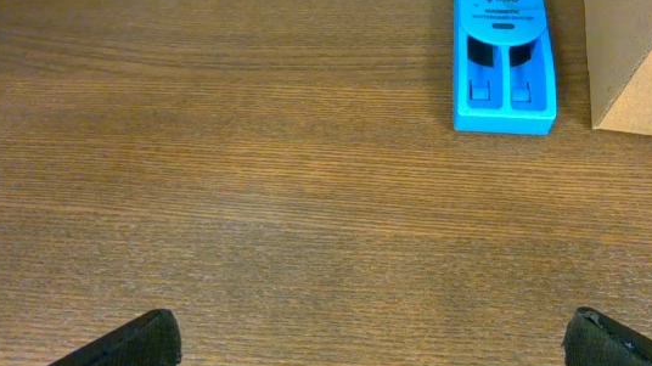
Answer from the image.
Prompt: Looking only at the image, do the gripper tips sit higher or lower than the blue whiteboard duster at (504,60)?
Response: The gripper tips are lower in the image.

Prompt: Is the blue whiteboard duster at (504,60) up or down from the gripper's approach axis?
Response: It's up in the gripper's frame.

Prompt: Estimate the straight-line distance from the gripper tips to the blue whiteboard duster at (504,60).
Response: I'd put it at 7.1 in.

